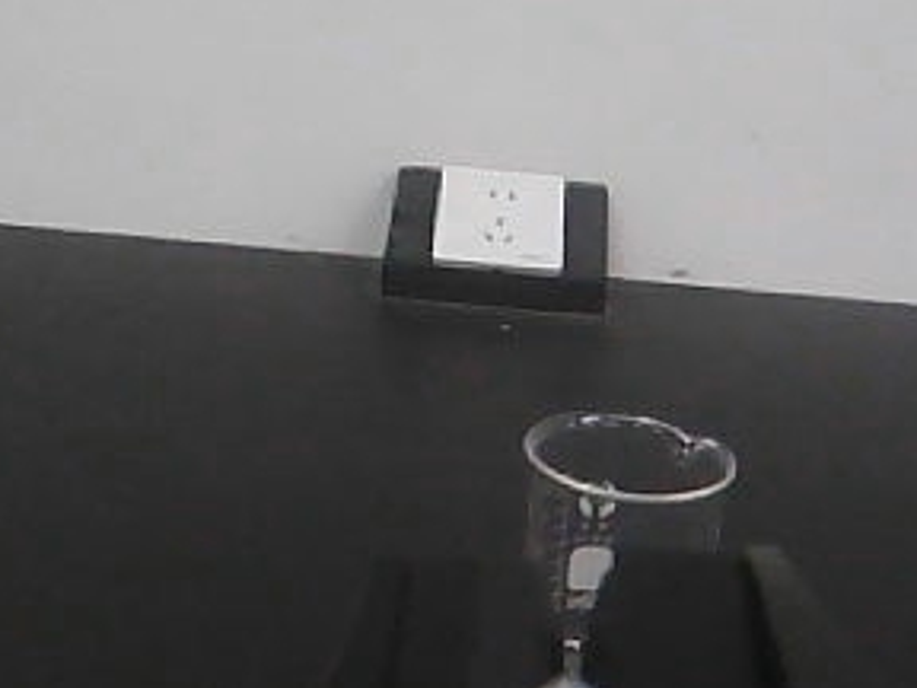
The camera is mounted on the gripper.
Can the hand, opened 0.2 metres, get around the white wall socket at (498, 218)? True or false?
true
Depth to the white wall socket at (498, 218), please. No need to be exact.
102 centimetres
